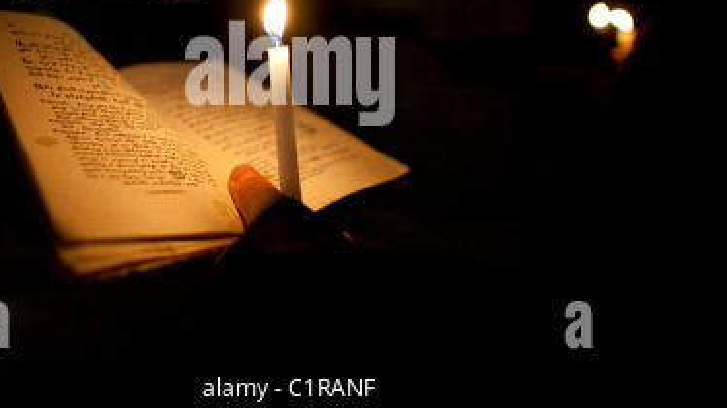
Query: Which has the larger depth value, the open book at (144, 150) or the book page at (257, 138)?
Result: book page
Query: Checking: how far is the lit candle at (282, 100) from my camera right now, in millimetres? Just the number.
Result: 527
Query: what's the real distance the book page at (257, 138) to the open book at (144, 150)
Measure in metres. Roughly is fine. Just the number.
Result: 0.12
